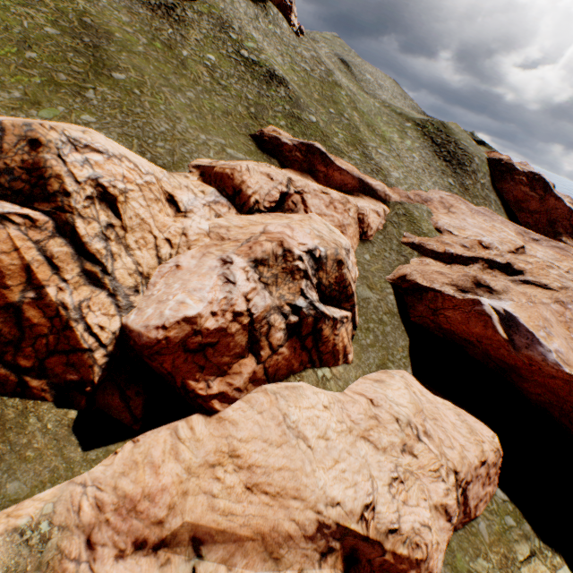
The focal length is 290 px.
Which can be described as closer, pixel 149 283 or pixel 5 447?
pixel 5 447

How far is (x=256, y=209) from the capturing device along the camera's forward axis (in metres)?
23.9

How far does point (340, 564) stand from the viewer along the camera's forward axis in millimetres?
12516

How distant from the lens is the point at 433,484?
15.1 meters

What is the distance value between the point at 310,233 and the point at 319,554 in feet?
55.5

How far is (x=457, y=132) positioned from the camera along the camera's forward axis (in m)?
58.9

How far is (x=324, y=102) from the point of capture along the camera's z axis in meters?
44.1

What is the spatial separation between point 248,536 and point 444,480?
35.7 ft

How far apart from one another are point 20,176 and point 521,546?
3513cm

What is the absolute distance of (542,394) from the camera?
24.4 meters

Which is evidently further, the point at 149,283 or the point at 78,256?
the point at 149,283

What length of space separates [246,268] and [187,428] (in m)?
8.76

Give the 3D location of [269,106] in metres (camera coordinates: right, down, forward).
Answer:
(-2.25, -23.20, 36.84)

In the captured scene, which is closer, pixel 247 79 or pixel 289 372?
pixel 289 372

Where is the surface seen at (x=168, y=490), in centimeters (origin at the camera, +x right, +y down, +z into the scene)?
(-492, 851, 1198)

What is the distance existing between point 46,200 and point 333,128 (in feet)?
125

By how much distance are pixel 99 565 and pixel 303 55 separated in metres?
64.2

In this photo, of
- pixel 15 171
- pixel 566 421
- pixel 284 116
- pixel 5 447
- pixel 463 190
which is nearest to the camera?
pixel 5 447

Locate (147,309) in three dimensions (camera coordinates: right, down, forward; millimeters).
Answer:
(-7126, 1169, 14664)

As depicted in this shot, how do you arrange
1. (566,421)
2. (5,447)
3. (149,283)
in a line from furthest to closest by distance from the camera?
(566,421) → (149,283) → (5,447)

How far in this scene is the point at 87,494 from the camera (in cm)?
1149

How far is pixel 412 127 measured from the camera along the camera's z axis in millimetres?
55000

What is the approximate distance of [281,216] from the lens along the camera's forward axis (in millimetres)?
23375
